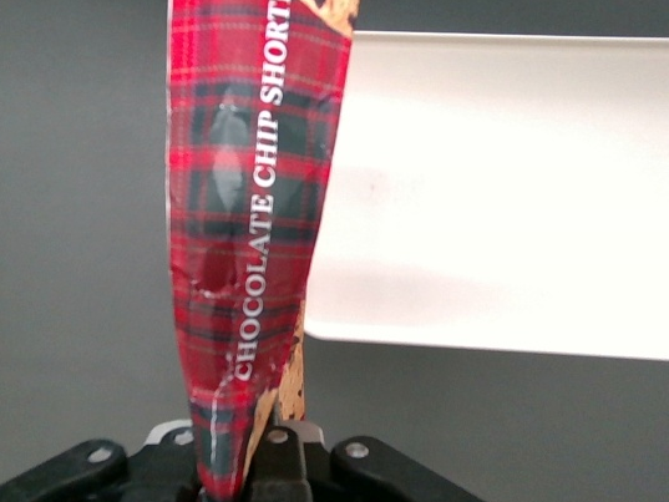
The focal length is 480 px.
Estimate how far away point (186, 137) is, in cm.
8.0
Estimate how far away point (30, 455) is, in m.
0.488
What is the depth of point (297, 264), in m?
0.087
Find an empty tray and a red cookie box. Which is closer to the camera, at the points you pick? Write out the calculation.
Empty tray: pixel (496, 194), depth: about 41.9 cm
Red cookie box: pixel (251, 207), depth: about 8.0 cm
Comparison: 8.0 < 41.9
Closer to the camera: red cookie box
